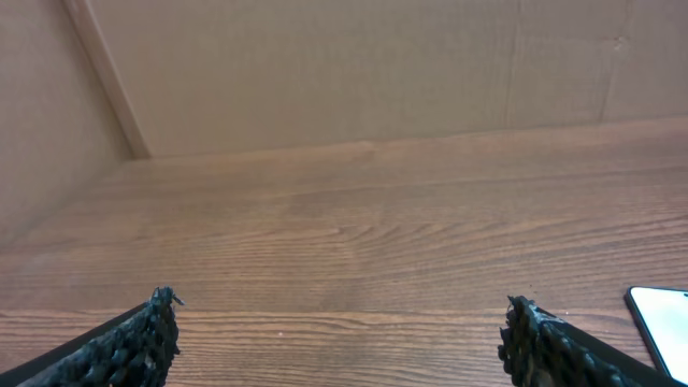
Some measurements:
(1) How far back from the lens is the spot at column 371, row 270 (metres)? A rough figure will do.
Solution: 0.35m
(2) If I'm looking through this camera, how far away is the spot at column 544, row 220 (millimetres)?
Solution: 373mm
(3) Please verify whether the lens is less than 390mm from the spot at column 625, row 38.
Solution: no
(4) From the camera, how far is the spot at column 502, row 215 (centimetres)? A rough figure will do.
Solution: 39cm
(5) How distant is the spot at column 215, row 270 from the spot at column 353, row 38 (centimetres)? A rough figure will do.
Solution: 40cm
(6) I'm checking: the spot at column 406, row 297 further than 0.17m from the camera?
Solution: yes
